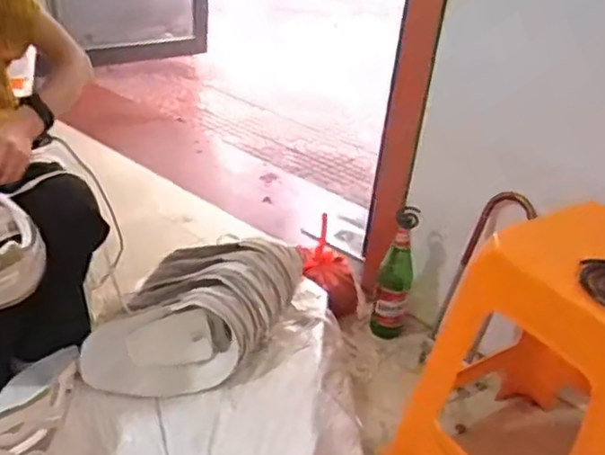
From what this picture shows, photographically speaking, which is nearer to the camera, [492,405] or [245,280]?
[245,280]

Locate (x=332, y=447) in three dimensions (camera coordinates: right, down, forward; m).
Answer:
(0.051, 0.374, 1.092)

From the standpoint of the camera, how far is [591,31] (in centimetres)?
151.4

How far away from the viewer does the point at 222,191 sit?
2.231m

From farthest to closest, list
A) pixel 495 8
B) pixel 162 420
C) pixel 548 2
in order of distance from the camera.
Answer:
pixel 495 8, pixel 548 2, pixel 162 420

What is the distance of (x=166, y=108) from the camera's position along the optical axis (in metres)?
2.754

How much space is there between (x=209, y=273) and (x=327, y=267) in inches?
16.12

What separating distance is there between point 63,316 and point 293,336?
0.431m

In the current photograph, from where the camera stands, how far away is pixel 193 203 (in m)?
1.697

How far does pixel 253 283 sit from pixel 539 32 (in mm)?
1079

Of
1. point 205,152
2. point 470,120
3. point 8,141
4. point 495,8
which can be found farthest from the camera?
point 205,152

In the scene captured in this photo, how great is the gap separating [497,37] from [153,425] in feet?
4.604

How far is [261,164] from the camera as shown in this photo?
7.558 feet

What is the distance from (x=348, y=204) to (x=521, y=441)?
3.036ft

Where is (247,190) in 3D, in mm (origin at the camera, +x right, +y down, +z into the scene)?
(-190, -128, 2200)

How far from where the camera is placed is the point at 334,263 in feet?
4.845

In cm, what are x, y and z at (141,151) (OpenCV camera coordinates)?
(-57.1, -26.9, 227.2)

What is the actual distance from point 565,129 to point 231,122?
4.416ft

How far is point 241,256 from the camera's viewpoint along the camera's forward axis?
115.4cm

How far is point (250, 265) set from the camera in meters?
1.156

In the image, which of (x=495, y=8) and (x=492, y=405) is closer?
(x=492, y=405)

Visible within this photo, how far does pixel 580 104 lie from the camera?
5.588 ft

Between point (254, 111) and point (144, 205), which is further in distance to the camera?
point (254, 111)
